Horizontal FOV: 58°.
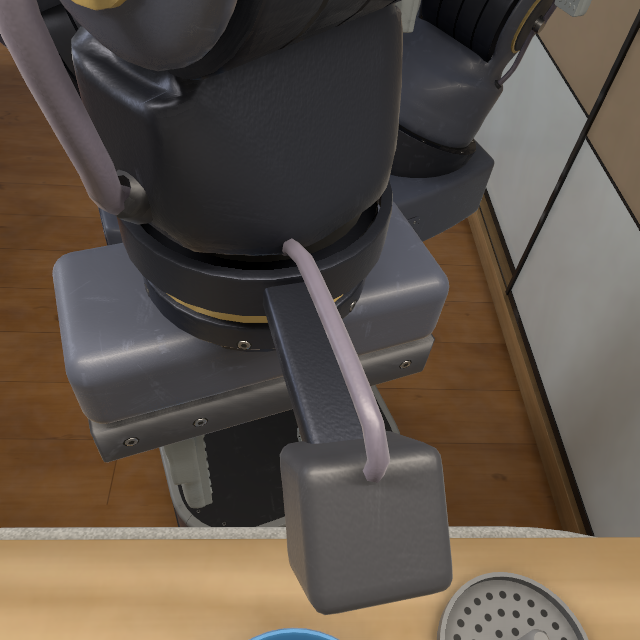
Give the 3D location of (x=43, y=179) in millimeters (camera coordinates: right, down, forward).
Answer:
(-975, -495, 2036)

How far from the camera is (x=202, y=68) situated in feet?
0.29

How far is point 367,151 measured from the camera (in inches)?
5.04

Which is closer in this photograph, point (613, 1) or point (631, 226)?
point (631, 226)

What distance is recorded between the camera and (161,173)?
0.10 metres

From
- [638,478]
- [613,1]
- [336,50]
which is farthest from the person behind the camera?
[613,1]

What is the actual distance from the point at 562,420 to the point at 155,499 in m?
0.98

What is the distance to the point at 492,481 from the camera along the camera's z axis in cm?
142.6

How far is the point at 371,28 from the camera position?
0.396ft

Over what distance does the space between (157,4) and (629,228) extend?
4.147 feet

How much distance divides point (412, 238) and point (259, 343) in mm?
66

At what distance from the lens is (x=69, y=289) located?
15.7 centimetres

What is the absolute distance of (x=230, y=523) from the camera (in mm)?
1055

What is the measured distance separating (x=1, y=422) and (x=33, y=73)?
1.56 meters

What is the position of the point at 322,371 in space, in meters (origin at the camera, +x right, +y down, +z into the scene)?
(0.000, 0.010, 0.113)

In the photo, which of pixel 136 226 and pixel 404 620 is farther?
pixel 404 620

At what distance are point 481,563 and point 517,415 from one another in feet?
3.93

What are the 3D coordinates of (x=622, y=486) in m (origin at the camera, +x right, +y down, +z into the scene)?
(0.606, 0.334, 1.156)

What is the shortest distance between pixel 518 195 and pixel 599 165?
1.658 ft

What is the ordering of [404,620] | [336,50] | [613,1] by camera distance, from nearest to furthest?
[336,50], [404,620], [613,1]

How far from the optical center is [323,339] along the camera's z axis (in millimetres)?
118

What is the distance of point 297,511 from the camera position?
0.09 metres

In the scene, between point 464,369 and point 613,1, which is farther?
point 464,369
